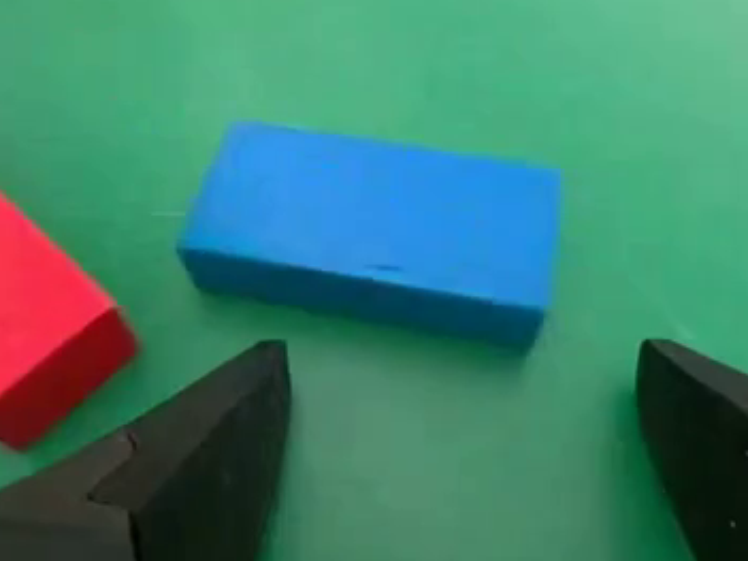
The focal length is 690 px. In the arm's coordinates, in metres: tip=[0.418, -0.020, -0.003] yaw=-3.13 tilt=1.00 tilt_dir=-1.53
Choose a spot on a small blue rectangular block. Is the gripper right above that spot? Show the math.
Small blue rectangular block: at (371, 235)
Where the gripper would land: (459, 382)
Offset right in the picture: about -0.014 m
Offset up in the picture: about 0.018 m
Picture right, in the arm's axes = (cos(yaw), sin(yaw)) = (cos(-3.13), sin(-3.13)) = (-1.000, -0.012)
Picture up, in the arm's axes = (-sin(yaw), cos(yaw)) = (0.012, -1.000)
Move = offset right * picture right + offset up * picture up = -0.014 * (-1.000, -0.012) + 0.018 * (0.012, -1.000) = (0.014, -0.018) m
Target = tip + move = (0.418, -0.020) + (0.014, -0.018) = (0.432, -0.038) m
Distance to move = sqrt(0.014^2 + (-0.018)^2) = 0.023 m
Lined up (within 0.02 m)? 0.023 >= 0.02, so no
